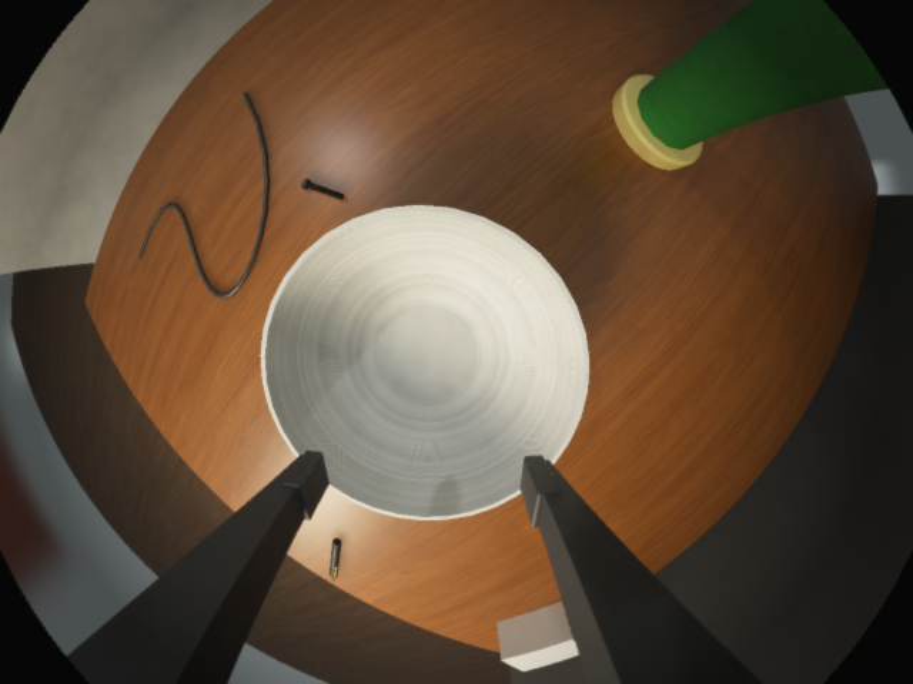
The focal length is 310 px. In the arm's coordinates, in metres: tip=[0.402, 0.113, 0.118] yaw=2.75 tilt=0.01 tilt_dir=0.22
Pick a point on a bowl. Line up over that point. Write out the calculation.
Bowl: at (424, 361)
Where the gripper would land: (437, 369)
Gap right in the picture ≈ -0.010 m
Gap up in the picture ≈ 0.006 m
Picture right, in the arm's axes = (cos(yaw), sin(yaw)) = (cos(2.75), sin(2.75)) = (-0.924, 0.382)
Picture up, in the arm's axes = (-sin(yaw), cos(yaw)) = (-0.382, -0.924)
Move = gap right × picture right + gap up × picture up = -0.010 × (-0.924, 0.382) + 0.006 × (-0.382, -0.924) = (0.007, -0.009) m
Target = tip + move = (0.402, 0.113) + (0.007, -0.009) = (0.409, 0.104) m
Length of the move = √(0.007² + (-0.009)²) = 0.011 m
Lined up already (within 0.02 m)? 0.011 < 0.02, so yes
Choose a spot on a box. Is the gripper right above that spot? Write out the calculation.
Box: at (537, 637)
Where the gripper would land: (437, 369)
Gap right in the picture ≈ 0.124 m
Gap up in the picture ≈ -0.370 m
Picture right, in the arm's axes = (cos(yaw), sin(yaw)) = (cos(2.75), sin(2.75)) = (-0.924, 0.382)
Picture up, in the arm's axes = (-sin(yaw), cos(yaw)) = (-0.382, -0.924)
Move = gap right × picture right + gap up × picture up = 0.124 × (-0.924, 0.382) + (-0.370) × (-0.382, -0.924) = (0.027, 0.389) m
Target = tip + move = (0.402, 0.113) + (0.027, 0.389) = (0.429, 0.502) m
Length of the move = √(0.027² + 0.389²) = 0.390 m
Lined up (within 0.02 m)? 0.390 ≥ 0.02, so no
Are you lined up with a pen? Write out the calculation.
Pen: at (334, 557)
Where the gripper would land: (437, 369)
Gap right in the picture ≈ -0.120 m
Gap up in the picture ≈ -0.225 m
Picture right, in the arm's axes = (cos(yaw), sin(yaw)) = (cos(2.75), sin(2.75)) = (-0.924, 0.382)
Picture up, in the arm's axes = (-sin(yaw), cos(yaw)) = (-0.382, -0.924)
Move = gap right × picture right + gap up × picture up = -0.120 × (-0.924, 0.382) + (-0.225) × (-0.382, -0.924) = (0.197, 0.162) m
Target = tip + move = (0.402, 0.113) + (0.197, 0.162) = (0.599, 0.275) m
Length of the move = √(0.197² + 0.162²) = 0.255 m
Lined up (within 0.02 m)? 0.255 ≥ 0.02, so no
